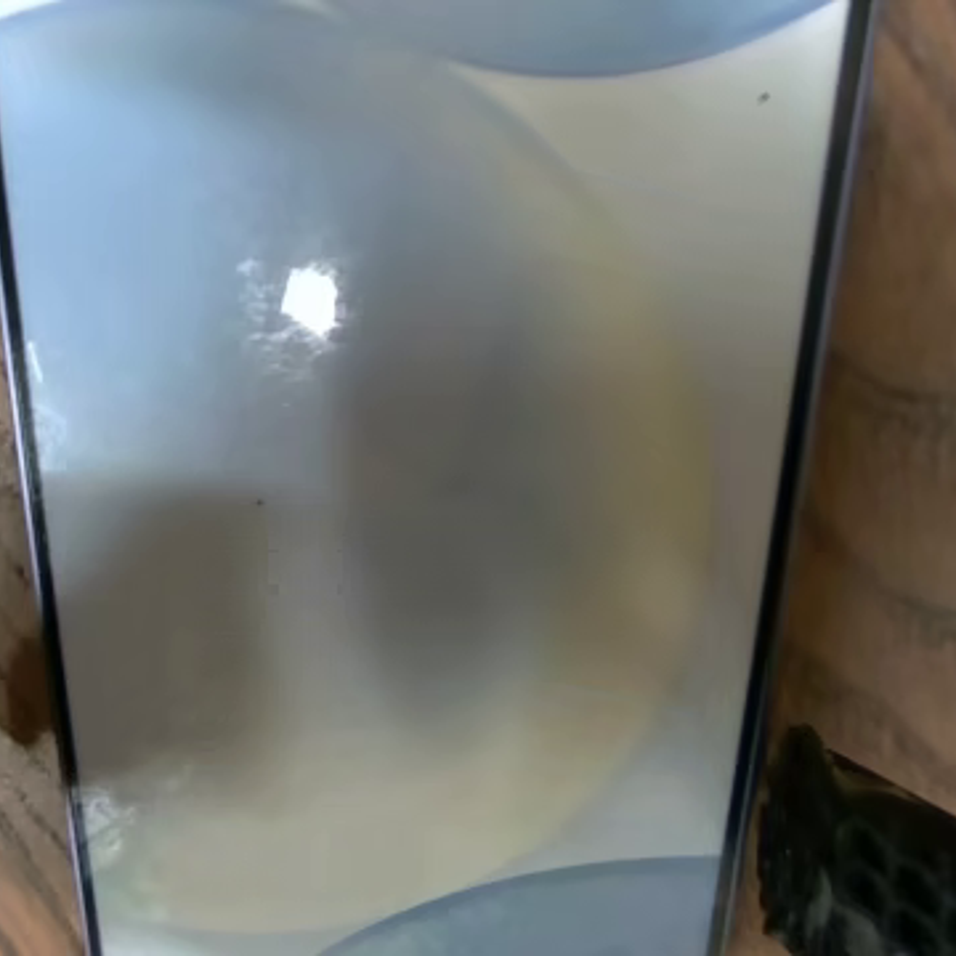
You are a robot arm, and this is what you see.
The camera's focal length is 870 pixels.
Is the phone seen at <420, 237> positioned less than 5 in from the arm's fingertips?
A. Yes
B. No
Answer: A.
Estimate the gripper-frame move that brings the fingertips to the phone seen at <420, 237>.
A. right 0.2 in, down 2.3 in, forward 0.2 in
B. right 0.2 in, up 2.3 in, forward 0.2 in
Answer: B.
